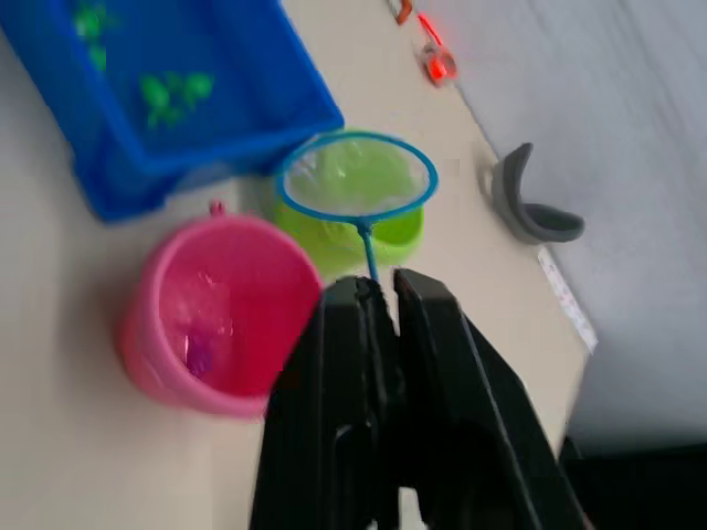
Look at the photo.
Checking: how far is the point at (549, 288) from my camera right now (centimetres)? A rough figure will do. 76 centimeters
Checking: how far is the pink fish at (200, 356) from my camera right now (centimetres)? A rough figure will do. 28 centimeters
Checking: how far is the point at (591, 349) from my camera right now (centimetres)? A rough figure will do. 81 centimeters
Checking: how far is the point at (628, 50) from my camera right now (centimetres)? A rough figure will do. 59 centimeters
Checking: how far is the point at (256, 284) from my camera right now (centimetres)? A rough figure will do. 29 centimeters
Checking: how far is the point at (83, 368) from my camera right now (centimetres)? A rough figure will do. 26 centimeters
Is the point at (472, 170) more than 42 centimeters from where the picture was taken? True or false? true
